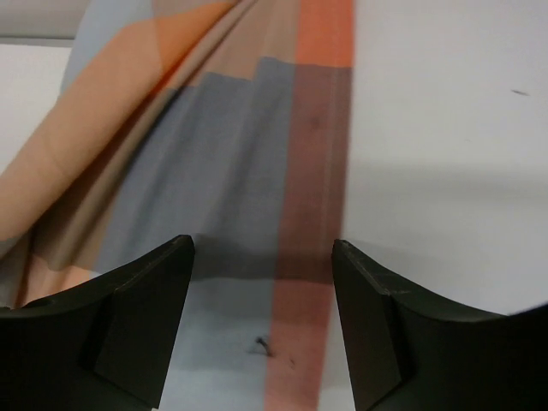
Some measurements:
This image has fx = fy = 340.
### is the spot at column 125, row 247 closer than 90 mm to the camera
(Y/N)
N

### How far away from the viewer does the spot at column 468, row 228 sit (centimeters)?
13.8 cm

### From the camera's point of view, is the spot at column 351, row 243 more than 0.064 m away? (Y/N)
Y

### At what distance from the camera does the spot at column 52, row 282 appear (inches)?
6.5 in

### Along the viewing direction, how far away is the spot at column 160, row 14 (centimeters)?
16.1 cm

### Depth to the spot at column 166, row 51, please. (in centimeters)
15.8 cm

